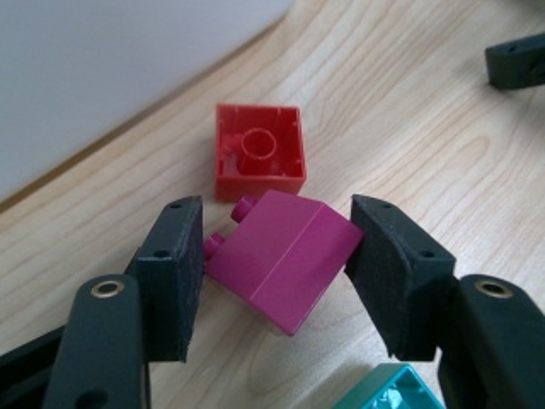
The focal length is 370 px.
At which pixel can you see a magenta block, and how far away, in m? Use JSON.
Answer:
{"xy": [283, 256], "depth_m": 0.089}

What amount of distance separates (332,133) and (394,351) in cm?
10.9

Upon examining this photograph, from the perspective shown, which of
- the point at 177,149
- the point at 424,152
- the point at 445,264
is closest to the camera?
the point at 445,264

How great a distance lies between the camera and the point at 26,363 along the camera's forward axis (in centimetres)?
5.9

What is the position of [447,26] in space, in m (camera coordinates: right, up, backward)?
(0.095, 0.098, -0.211)

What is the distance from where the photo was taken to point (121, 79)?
0.393 feet

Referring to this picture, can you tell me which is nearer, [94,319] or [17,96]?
[94,319]

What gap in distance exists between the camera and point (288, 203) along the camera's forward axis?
9.8 centimetres

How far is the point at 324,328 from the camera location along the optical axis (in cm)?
13.4

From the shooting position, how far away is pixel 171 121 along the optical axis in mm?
156

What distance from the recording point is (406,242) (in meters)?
0.079

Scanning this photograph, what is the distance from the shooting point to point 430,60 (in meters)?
0.198

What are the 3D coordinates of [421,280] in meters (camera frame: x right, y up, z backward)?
(0.029, -0.015, -0.074)

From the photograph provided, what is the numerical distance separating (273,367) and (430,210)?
9.2 cm

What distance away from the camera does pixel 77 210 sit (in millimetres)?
134

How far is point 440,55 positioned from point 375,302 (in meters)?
0.163

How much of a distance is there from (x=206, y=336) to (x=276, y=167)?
0.216 ft

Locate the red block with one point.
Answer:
(259, 152)

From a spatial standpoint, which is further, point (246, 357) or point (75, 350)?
point (246, 357)
